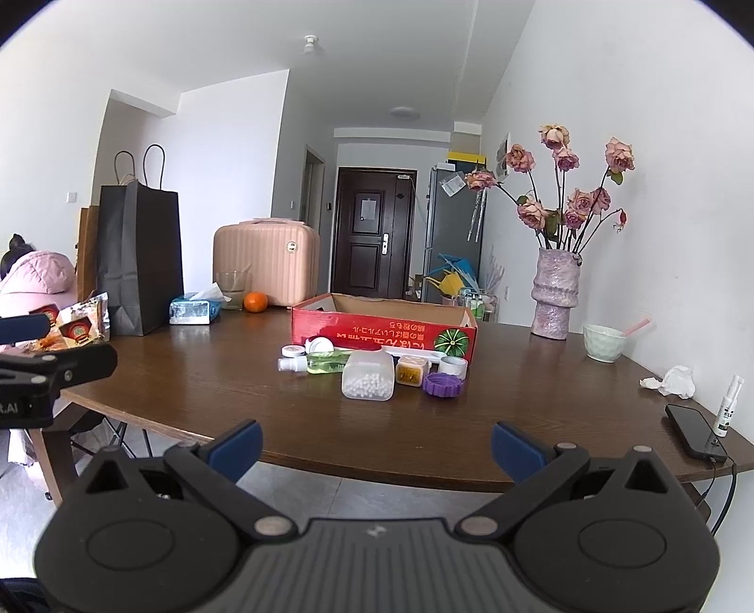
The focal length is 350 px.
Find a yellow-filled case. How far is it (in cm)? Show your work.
Position in the image: (411, 372)
Endpoints: (409, 385), (414, 357)
Apparent size = √((414 − 409)² + (385 − 357)²) = 28 px
True size ≈ 4.1 cm
Distance from the camera = focal length × true size ÷ apparent size = 350 × 4.1 ÷ 28 = 51.2 cm
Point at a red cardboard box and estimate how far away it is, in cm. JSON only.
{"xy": [384, 332], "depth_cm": 59.2}
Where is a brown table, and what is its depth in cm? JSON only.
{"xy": [236, 382], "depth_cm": 44.8}
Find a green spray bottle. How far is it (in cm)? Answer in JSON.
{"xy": [321, 363], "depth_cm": 50.2}
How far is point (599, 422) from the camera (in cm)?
39.3
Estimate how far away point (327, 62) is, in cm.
244.4
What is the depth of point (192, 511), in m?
0.054
